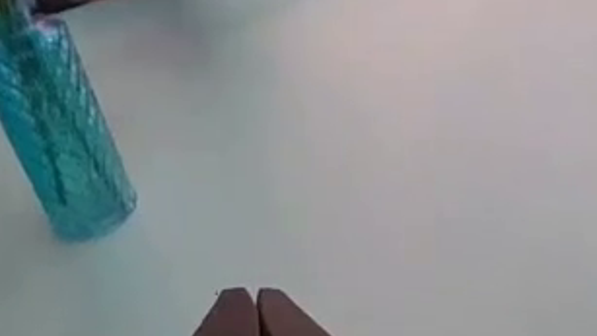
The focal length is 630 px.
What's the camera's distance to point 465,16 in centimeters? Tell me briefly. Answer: Point 465,16 is at a depth of 47.5 centimetres.
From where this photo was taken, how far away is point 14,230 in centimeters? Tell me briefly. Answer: The range from the camera to point 14,230 is 35.6 centimetres.
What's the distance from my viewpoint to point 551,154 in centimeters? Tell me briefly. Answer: Relative to the camera, point 551,154 sits at a depth of 32.8 centimetres.
